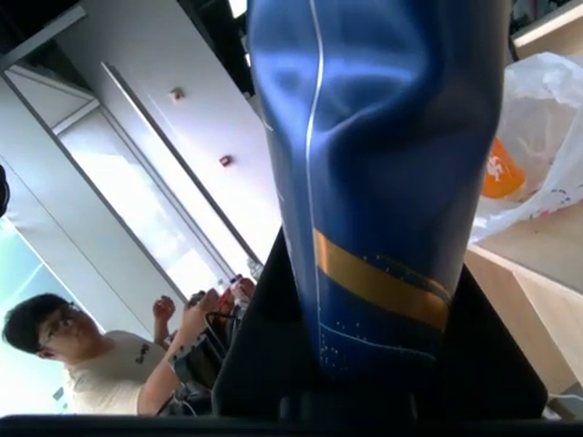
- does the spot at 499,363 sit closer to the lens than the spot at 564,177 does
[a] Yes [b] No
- a
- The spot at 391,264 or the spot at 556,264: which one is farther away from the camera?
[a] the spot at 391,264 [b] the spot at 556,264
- b
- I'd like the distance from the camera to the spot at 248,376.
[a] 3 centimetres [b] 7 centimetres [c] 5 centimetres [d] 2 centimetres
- b
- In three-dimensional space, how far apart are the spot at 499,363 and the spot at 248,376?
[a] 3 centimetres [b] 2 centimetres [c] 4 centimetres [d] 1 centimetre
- c
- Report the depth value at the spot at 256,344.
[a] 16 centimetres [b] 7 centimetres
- b
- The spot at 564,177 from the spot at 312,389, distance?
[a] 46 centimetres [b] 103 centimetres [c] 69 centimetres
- a
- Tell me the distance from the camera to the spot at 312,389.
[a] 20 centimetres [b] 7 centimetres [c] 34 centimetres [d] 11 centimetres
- b
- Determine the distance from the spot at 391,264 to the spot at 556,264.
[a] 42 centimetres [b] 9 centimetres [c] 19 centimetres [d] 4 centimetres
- a
